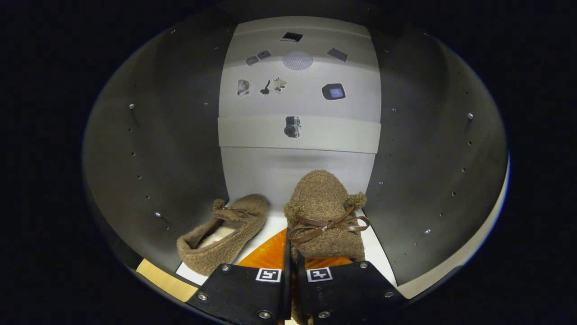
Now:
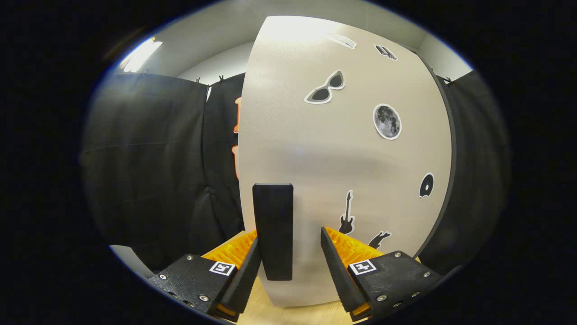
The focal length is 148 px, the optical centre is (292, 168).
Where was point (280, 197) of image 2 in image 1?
moved
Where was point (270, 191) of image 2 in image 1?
moved
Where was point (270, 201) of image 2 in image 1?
moved
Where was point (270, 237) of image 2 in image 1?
moved
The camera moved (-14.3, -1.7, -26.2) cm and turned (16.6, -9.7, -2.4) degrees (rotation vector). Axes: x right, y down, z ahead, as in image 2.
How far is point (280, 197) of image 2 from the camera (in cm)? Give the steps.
Match in image 1: it moved, so can't triangulate
Estimated depth ~ 11.2 cm
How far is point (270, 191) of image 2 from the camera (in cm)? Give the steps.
Match in image 1: it moved, so can't triangulate
Estimated depth ~ 11.2 cm
